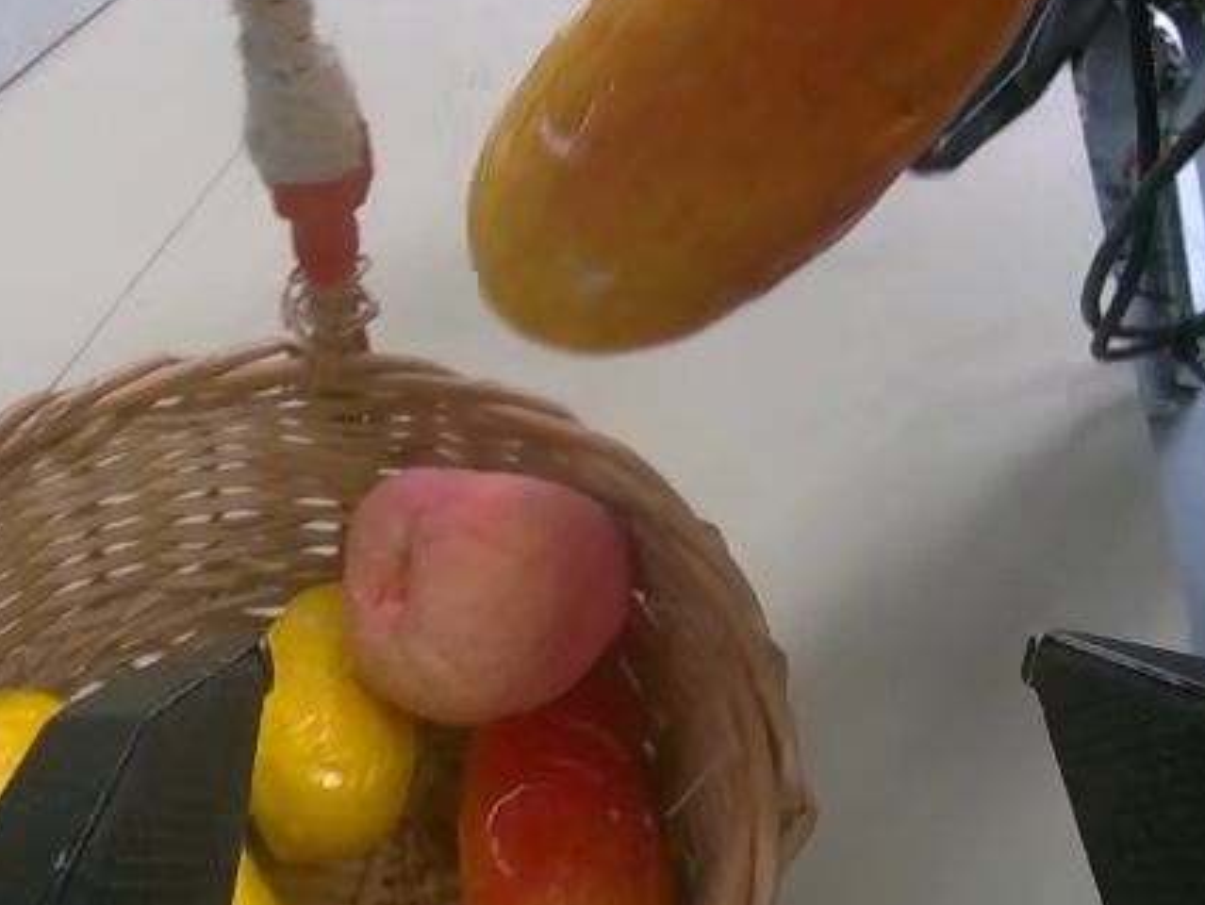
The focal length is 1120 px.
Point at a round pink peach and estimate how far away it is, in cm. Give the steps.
Location: (487, 581)
Opposite edges: (349, 596), (629, 596)
Size in the image = 629 - 349 = 280 px
True size ≈ 6.4 cm
Distance from the camera = focal length * true size / size in the image = 1120 * 6.4 / 280 = 25.6 cm
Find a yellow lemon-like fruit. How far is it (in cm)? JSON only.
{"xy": [338, 750], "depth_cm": 25.5}
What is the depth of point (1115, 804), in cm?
8.8
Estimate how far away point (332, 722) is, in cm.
25.7
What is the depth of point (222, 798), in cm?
8.7
